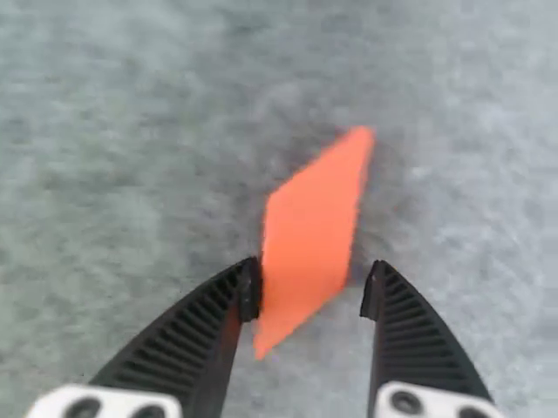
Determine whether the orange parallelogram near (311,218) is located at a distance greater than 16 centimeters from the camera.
nope
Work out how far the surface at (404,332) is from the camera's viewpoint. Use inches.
3.7
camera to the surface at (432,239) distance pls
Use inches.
4.9
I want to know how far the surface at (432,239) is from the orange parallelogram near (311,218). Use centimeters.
4.2
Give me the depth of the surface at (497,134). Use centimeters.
12.2
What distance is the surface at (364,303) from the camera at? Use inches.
4.5
